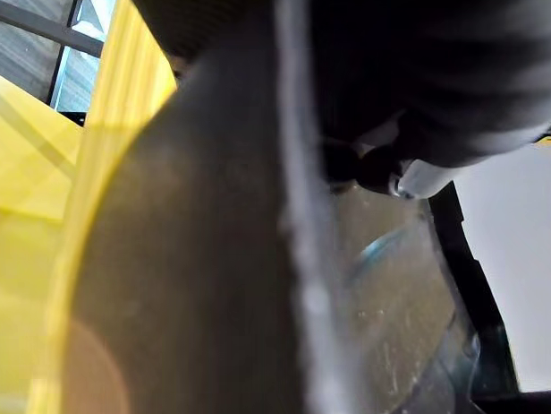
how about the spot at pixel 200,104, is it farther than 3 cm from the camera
yes
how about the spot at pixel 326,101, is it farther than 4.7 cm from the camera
yes
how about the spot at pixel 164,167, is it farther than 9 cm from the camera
no
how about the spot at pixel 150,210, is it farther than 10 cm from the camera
no
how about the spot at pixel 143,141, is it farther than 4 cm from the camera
yes
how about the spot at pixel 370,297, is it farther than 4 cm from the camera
yes
